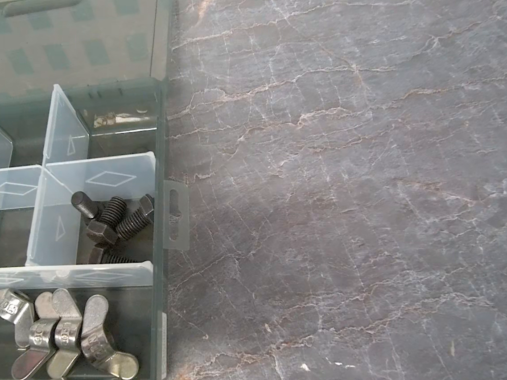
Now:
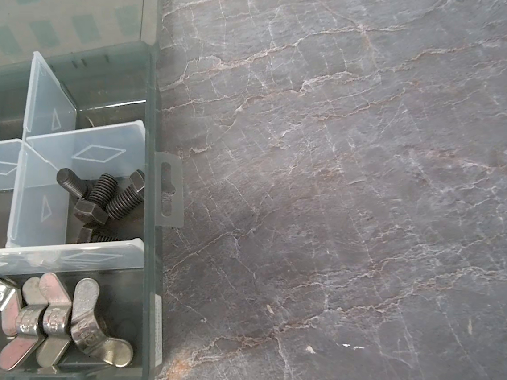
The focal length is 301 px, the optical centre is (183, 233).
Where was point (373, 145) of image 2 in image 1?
[364, 177]
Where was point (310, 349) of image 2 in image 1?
[304, 366]
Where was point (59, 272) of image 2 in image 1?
[70, 288]
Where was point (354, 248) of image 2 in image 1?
[346, 272]
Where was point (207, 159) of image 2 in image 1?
[211, 185]
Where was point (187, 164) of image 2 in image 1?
[191, 189]
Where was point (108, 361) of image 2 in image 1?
[114, 373]
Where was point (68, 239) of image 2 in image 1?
[79, 256]
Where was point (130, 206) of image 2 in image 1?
[138, 227]
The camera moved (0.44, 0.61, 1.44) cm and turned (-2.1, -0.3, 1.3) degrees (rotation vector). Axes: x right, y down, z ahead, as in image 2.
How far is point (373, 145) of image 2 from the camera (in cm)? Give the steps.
Match in image 1: (364, 177)
Lens distortion: small, but non-square pixels can throw off triangulation
Depth by eye ≈ 20.3 cm
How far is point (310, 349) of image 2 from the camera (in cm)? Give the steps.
Match in image 1: (304, 366)
Lens distortion: small, but non-square pixels can throw off triangulation
Depth by eye ≈ 17.4 cm
